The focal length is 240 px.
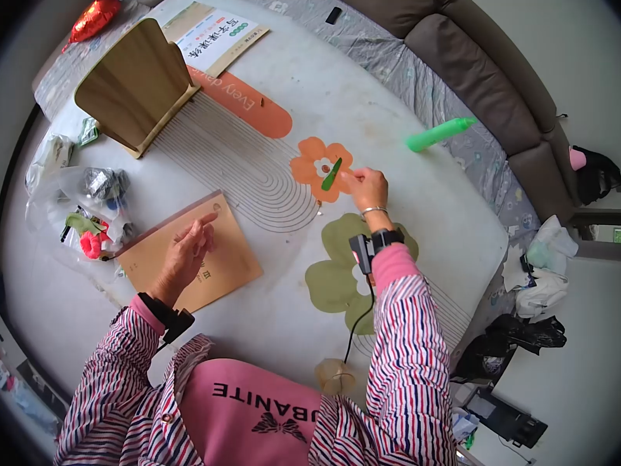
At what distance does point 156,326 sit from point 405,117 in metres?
0.688

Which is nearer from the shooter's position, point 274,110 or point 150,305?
point 150,305

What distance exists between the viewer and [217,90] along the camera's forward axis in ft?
1.368

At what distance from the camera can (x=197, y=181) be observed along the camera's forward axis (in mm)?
423

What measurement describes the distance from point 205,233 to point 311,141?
274 millimetres

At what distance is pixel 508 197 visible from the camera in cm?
105.9

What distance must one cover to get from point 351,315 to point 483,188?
1.016 m

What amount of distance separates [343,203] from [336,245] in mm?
89

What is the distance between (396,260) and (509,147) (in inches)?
54.24

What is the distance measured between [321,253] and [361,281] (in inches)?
4.22

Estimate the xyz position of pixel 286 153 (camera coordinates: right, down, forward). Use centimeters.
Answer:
(-4.9, -15.9, 45.9)

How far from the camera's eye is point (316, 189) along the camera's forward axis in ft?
1.560

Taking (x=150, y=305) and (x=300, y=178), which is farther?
(x=300, y=178)

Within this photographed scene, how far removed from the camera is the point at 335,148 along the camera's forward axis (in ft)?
1.568

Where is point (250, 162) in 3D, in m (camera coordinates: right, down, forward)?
(-0.118, -0.138, 0.445)

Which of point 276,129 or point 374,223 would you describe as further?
point 276,129

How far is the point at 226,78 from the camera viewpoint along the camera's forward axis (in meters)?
0.421

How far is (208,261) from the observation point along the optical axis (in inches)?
16.92

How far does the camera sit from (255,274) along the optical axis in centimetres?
46.4

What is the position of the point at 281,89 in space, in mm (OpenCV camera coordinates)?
(-66, -309, 449)

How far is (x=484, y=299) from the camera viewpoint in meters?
1.034
